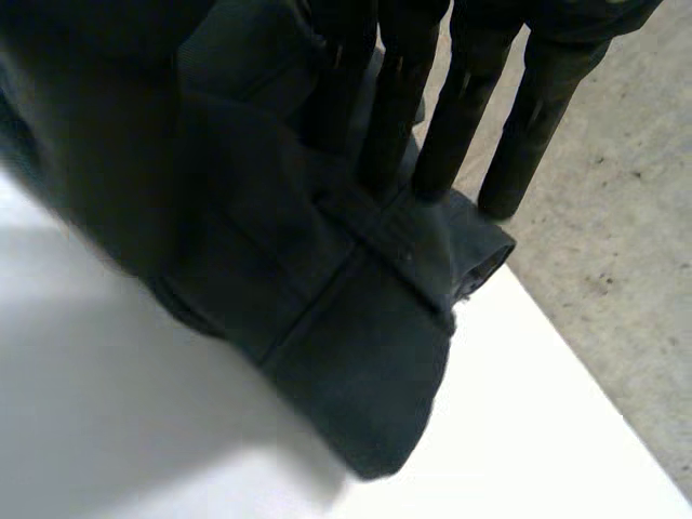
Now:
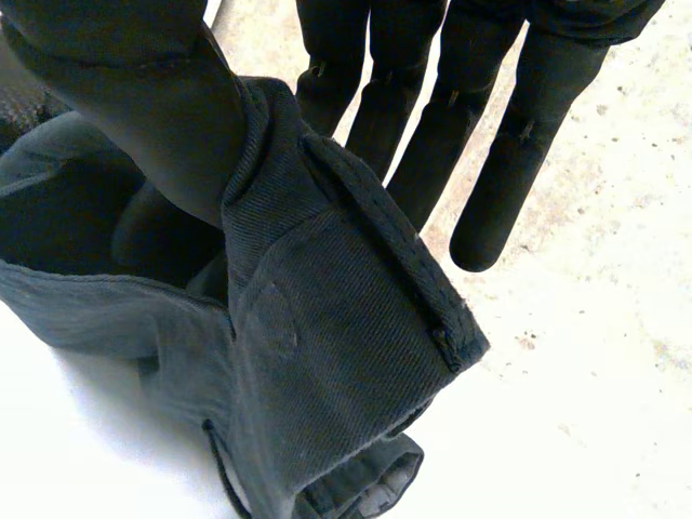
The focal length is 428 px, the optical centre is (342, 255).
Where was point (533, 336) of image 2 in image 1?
[609, 281]
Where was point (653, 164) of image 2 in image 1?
out of view
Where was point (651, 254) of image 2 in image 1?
out of view
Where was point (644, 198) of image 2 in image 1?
out of view
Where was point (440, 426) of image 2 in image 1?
[488, 324]
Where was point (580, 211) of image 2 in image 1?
out of view
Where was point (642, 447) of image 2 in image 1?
out of view
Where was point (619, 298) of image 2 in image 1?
out of view
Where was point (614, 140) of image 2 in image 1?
out of view
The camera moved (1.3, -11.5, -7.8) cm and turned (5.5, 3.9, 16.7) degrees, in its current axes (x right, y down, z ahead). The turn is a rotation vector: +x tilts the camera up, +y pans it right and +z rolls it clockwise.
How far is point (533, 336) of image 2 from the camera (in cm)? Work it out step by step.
Same point in image 1: (609, 281)
Lens distortion: small
Without the rotation = (609, 281) rotated by (-5.5, -3.9, -16.7) degrees = (573, 249)
Disparity in y = 249 - 336 = -87 px
Pixels from centre = 249 - 255 = -6 px
Depth = (focal length · move down - pixels from centre · move ahead) / disparity = (428 · (-11.5) - (-6) · (-7.8)) / (-87) = (-4922 - 46.8) / (-87) = -4968.8 / (-87) = 57.1 cm
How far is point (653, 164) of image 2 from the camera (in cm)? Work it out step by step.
Same point in image 1: out of view, so can't triangulate
Depth ≈ 48.5 cm
